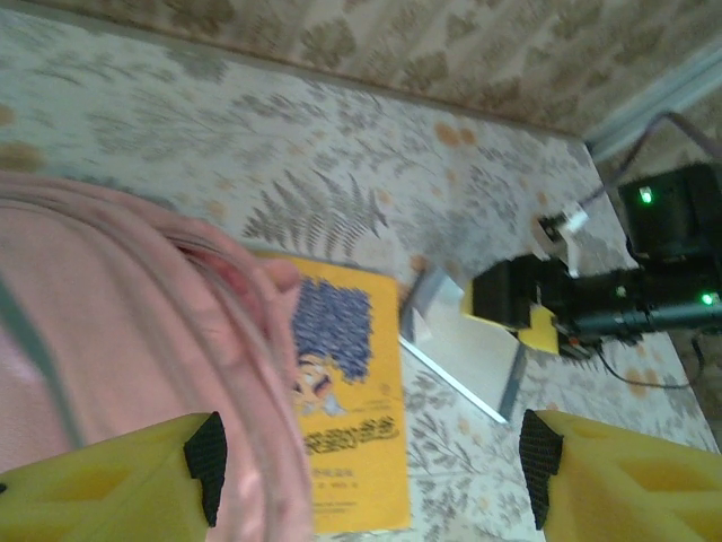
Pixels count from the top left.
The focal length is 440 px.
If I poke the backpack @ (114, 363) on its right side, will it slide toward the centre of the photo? No
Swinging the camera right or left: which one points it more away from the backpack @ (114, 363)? Right
